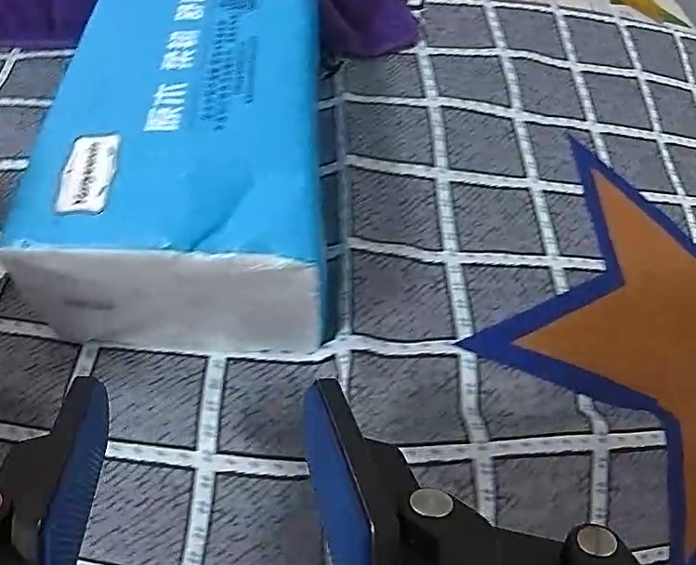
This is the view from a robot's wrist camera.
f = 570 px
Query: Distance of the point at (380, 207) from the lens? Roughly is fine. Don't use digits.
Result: twenty-two centimetres
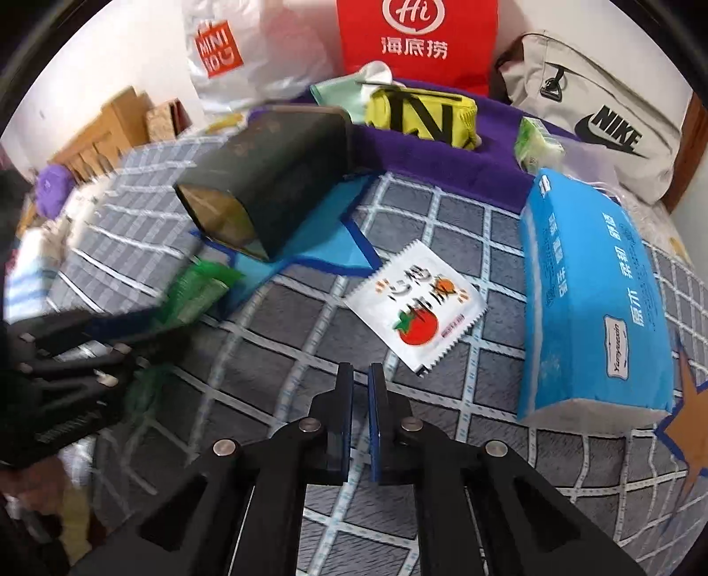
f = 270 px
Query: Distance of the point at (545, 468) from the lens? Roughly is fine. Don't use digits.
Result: ten centimetres
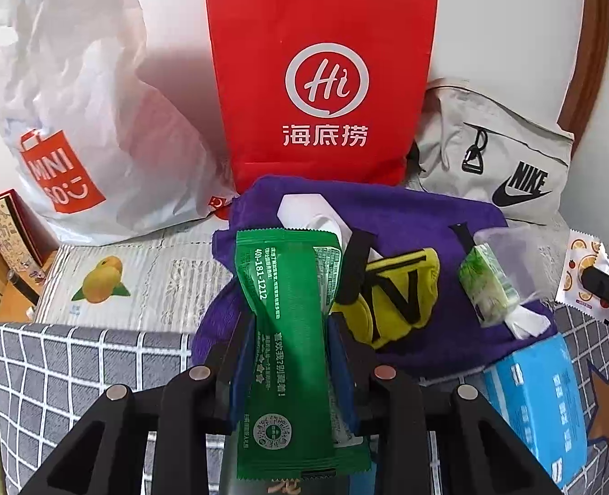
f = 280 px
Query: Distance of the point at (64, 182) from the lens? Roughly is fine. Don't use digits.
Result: nineteen centimetres
